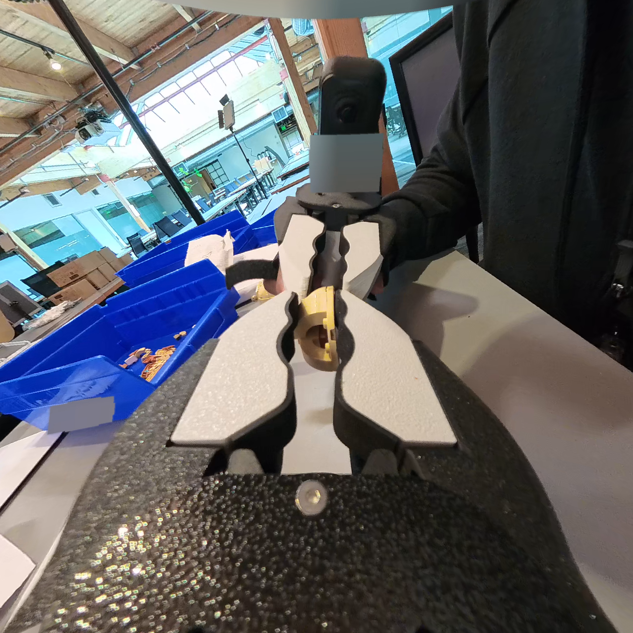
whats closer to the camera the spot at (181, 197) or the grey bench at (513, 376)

the grey bench at (513, 376)

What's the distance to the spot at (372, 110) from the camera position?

0.185 metres

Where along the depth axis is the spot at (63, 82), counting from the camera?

4.199 metres

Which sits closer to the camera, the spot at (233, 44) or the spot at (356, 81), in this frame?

the spot at (356, 81)

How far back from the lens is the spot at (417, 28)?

3.983 metres

